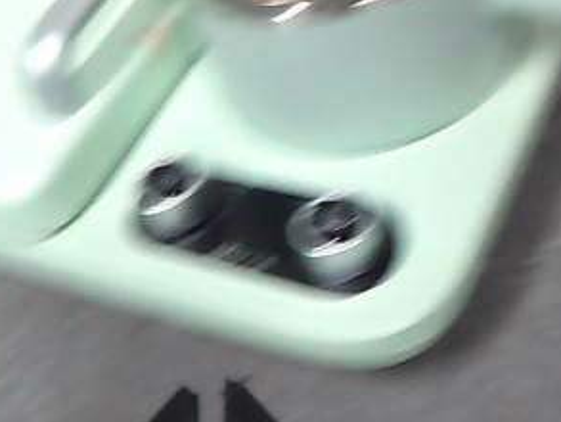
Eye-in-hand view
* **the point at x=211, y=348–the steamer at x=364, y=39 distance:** 16.7 cm
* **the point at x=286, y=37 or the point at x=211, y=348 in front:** the point at x=286, y=37
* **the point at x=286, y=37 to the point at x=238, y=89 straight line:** 5.3 cm
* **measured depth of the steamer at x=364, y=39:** 35.7 cm
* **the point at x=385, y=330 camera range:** 34.5 cm
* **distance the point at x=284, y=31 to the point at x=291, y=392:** 16.2 cm
